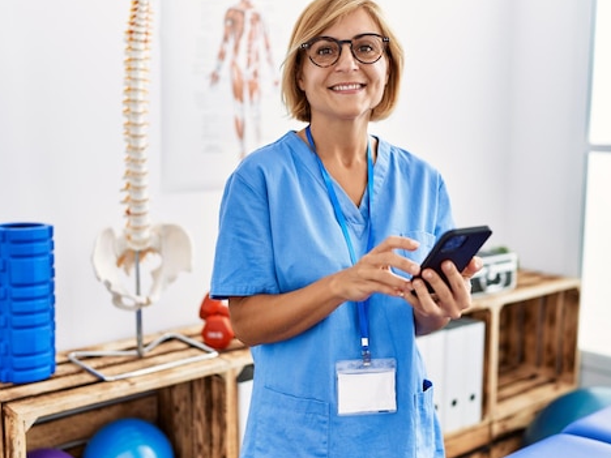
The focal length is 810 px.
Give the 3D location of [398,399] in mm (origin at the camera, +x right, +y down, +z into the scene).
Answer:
(157, 288, 1358)

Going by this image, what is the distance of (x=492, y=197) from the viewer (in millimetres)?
3648

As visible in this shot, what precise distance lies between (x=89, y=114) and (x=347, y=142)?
3.94ft

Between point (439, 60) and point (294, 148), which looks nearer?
point (294, 148)

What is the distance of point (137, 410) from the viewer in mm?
2557

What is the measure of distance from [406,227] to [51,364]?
1158 mm

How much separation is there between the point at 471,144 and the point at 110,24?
1735 millimetres

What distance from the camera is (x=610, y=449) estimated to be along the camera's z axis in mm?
1930

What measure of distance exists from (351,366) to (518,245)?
2.54 metres

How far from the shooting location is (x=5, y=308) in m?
2.03

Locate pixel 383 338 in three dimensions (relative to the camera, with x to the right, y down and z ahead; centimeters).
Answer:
(13, 18, 135)

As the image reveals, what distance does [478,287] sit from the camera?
304 cm

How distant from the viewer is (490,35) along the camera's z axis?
3531 mm

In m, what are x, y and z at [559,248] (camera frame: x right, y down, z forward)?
(1.12, 0.09, 3.55)

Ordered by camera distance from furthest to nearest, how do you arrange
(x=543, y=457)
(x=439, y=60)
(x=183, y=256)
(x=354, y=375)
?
(x=439, y=60), (x=183, y=256), (x=543, y=457), (x=354, y=375)

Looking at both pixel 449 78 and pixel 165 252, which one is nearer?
pixel 165 252

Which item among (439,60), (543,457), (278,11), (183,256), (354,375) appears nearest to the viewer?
(354,375)

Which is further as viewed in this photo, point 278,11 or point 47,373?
point 278,11

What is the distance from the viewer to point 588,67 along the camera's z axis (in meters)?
3.38

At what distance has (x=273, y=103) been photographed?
2784 millimetres

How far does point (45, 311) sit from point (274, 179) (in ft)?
3.25

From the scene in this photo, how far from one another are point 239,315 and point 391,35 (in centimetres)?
55

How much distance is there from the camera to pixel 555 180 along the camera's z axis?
3.54m
